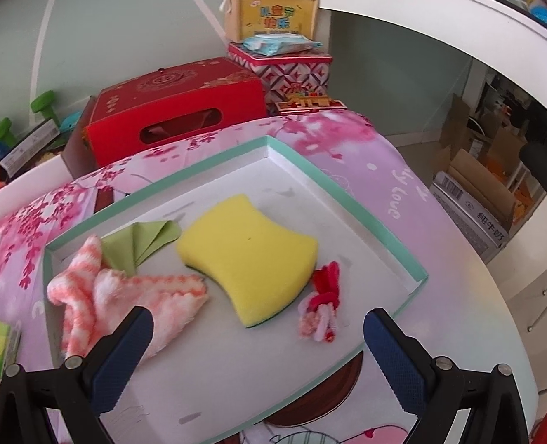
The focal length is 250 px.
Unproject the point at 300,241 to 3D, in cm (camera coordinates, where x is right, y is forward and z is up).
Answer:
(1.9, 17.9, -1.4)

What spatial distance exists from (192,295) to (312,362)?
10.0cm

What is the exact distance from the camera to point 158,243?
22.2 centimetres

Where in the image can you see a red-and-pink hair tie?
(320, 302)

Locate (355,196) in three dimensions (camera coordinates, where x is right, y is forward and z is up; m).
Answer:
(0.091, 0.270, 0.029)

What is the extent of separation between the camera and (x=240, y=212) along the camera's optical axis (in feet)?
0.664

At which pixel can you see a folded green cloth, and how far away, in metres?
(140,240), 0.220 metres

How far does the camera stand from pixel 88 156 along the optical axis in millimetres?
398

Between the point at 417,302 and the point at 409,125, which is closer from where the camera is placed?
the point at 417,302

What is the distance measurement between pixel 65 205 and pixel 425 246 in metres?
0.447

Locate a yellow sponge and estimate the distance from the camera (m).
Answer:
(252, 249), 0.179 m

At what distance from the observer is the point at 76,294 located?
0.444 ft

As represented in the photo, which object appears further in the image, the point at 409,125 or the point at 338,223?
the point at 409,125

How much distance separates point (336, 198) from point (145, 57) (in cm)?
59.5

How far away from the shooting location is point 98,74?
44.2 cm

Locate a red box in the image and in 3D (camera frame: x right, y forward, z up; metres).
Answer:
[178, 113], at (-0.164, 0.394, 0.193)

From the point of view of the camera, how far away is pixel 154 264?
210mm

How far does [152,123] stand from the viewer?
1.250 ft

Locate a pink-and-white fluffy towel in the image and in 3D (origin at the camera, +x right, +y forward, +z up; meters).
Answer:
(116, 290), at (-0.105, 0.142, -0.045)

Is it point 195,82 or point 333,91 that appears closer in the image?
point 195,82

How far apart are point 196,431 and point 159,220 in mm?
201

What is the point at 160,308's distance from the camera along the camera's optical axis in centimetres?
16.1
